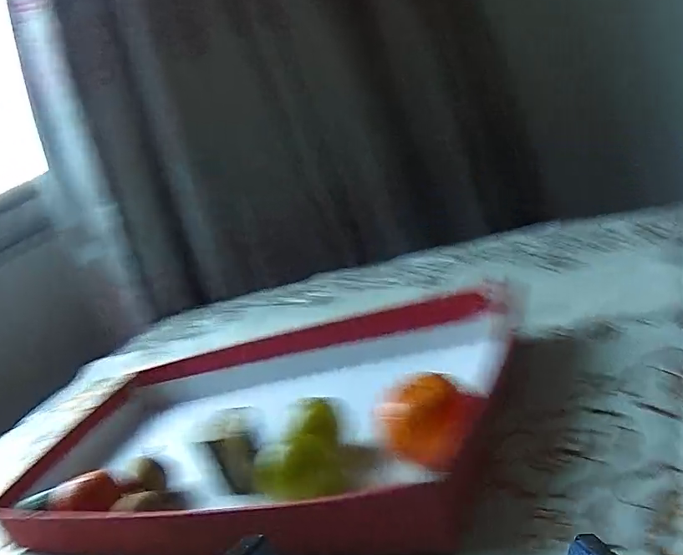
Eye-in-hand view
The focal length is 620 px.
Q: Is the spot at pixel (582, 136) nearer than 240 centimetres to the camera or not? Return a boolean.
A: True
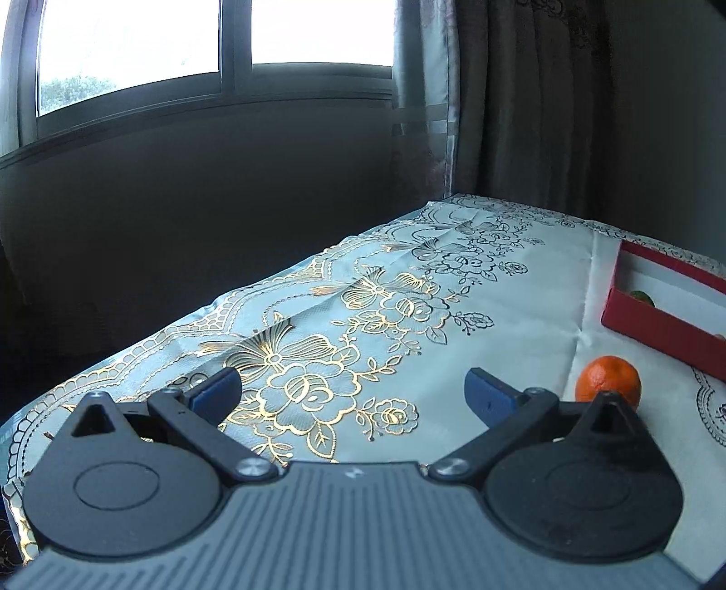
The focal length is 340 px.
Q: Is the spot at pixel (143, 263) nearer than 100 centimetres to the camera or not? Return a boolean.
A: True
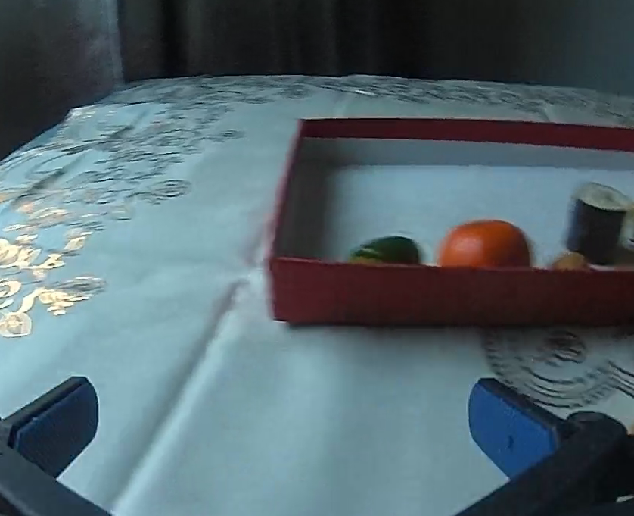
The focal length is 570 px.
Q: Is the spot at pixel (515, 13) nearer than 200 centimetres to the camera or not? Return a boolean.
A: True
